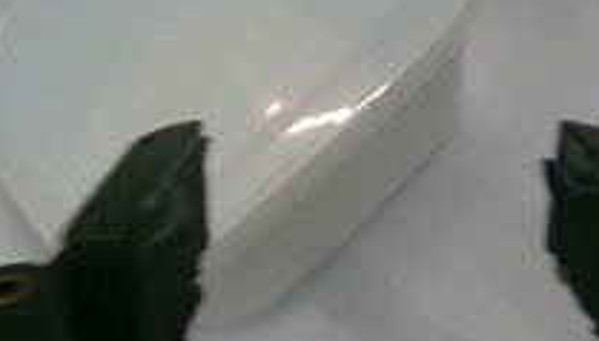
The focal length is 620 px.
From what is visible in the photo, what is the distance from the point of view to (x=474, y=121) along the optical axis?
196mm

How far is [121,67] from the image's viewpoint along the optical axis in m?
0.156

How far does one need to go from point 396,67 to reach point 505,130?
7.1 centimetres

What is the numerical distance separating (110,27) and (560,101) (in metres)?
0.136

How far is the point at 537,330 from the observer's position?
166 millimetres

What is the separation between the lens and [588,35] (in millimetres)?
198

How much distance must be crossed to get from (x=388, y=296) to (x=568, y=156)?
0.099 m

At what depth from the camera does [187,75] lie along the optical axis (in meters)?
0.150

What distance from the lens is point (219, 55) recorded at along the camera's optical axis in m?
0.150

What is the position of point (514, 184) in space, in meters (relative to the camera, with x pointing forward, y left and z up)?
(0.184, -0.064, -0.004)

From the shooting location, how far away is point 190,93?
0.147m

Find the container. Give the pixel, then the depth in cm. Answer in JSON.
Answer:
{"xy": [222, 61], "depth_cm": 14.9}

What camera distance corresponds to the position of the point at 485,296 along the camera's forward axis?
0.568ft

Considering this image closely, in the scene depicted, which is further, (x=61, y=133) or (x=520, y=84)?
(x=520, y=84)

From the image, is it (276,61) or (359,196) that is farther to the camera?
(359,196)

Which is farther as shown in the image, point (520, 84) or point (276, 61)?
point (520, 84)

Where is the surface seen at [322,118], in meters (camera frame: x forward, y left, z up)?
(0.136, -0.005, 0.011)
